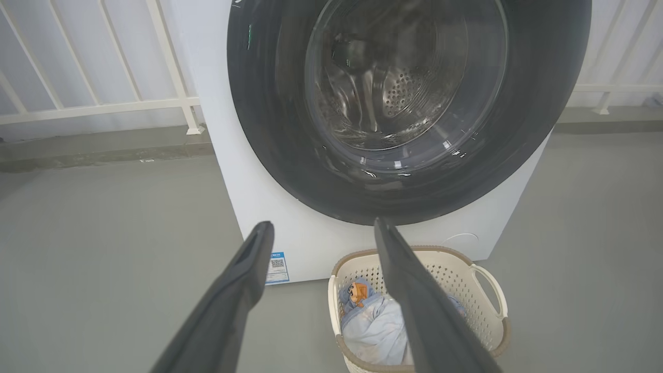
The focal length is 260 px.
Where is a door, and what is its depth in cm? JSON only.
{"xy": [269, 129], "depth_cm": 35.7}
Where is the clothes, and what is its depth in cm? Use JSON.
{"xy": [371, 326], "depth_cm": 44.7}
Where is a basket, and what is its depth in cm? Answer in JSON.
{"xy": [489, 305], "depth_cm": 43.9}
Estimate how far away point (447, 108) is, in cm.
44.3
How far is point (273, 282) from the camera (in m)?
0.58
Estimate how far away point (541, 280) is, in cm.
60.3
